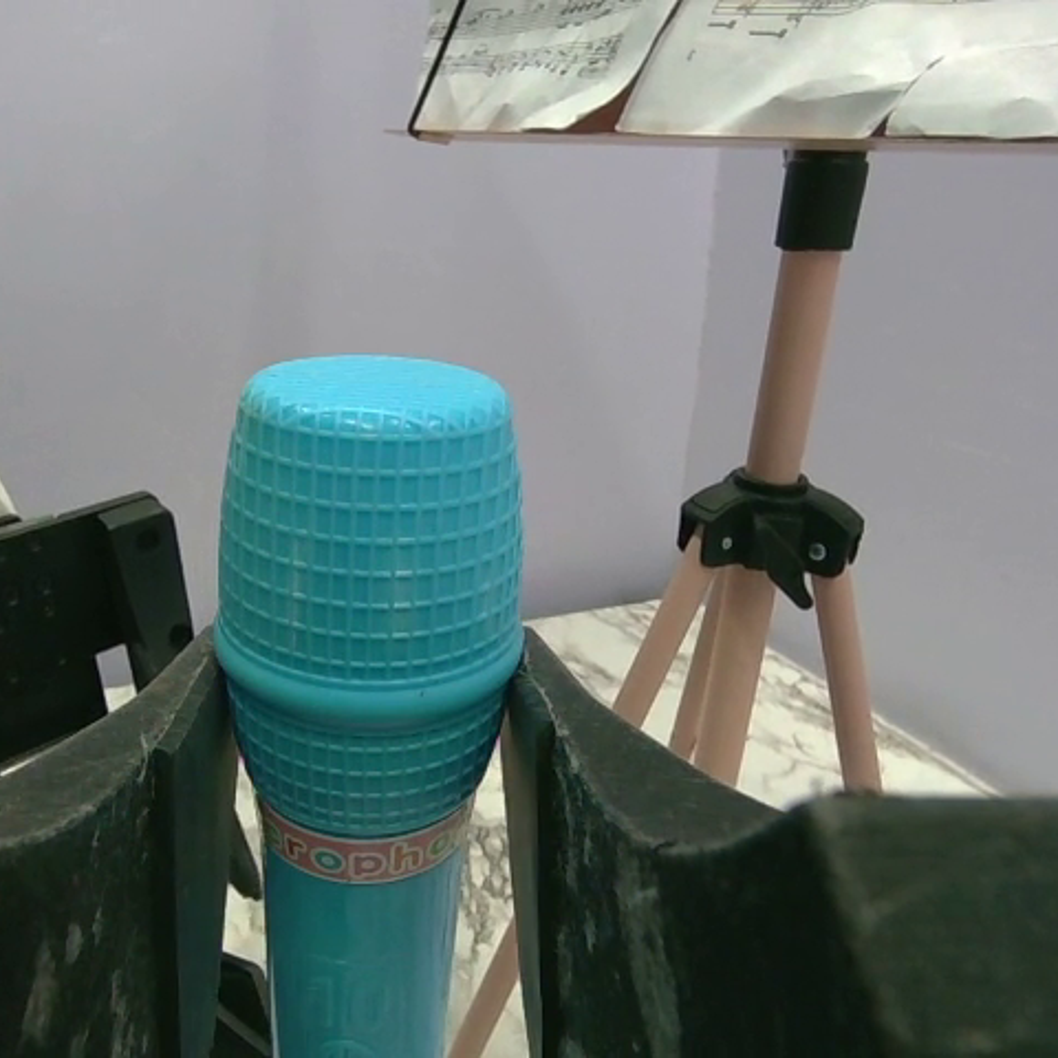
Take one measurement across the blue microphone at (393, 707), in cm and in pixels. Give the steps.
Real span ~ 3.7 cm
Edge pixels: (232, 707), (501, 707)
Span in pixels = 501 - 232 = 269 px
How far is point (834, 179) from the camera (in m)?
0.269
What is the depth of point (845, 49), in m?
0.193
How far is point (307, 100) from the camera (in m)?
0.681
